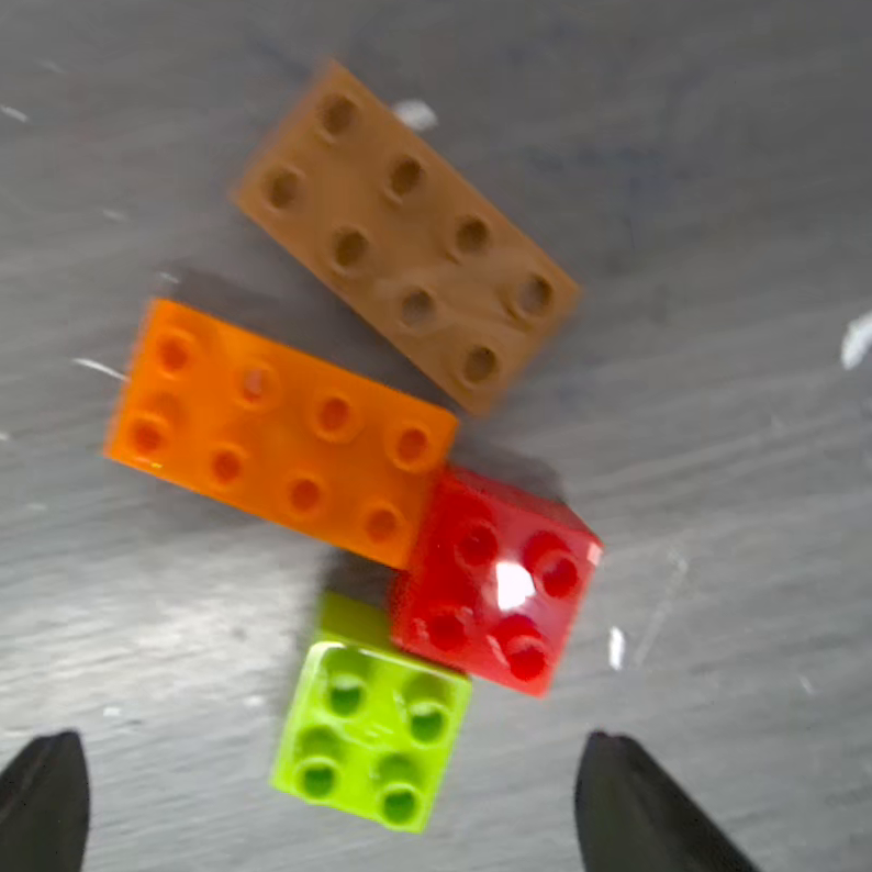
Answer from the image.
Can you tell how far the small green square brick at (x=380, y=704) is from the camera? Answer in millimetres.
~141 mm.
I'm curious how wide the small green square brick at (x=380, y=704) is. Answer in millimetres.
~31 mm.
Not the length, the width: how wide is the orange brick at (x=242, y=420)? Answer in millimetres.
~30 mm.
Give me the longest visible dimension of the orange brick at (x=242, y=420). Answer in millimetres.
~62 mm.
